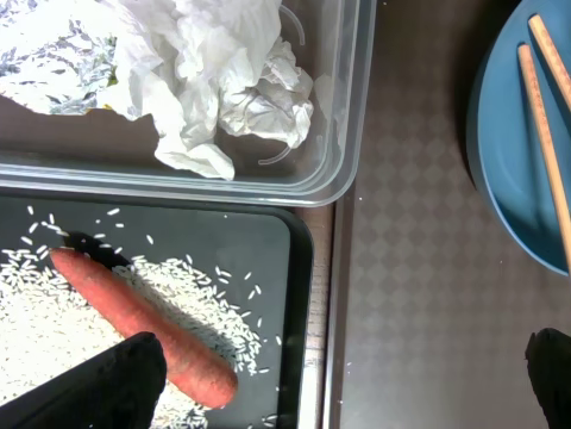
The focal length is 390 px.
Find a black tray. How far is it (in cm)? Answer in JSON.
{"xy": [243, 237], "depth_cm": 24.7}
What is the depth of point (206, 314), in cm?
24.8
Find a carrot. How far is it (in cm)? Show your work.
Position in the image: (201, 374)
Edges: (51, 257), (232, 398)
Size in pixels = √((232 − 51)² + (398 − 257)²) = 229 px
Real size ≈ 13.1 cm
Depth = focal length × real size ÷ size in pixels = 390 × 13.1 ÷ 229 = 22.3 cm
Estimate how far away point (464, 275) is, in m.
0.28
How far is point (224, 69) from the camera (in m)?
0.18
